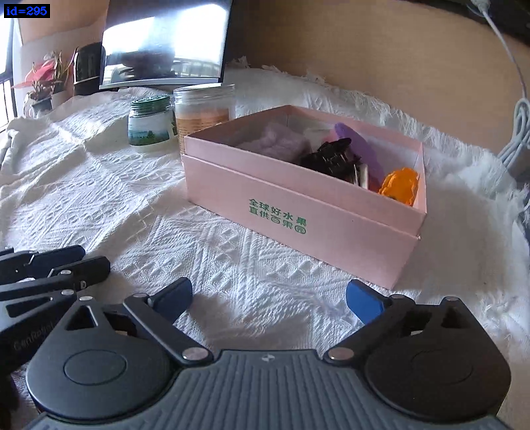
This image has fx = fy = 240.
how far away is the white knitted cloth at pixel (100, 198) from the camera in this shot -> 0.240 m
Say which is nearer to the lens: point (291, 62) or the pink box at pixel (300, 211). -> the pink box at pixel (300, 211)
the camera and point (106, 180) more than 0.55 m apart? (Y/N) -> N
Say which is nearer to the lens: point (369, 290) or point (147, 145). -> point (369, 290)
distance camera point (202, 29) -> 0.354 m
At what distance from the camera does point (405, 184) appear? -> 0.196 m
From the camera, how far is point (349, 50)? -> 0.351 m
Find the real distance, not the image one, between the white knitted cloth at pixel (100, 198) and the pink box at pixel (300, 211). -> 0.231 m
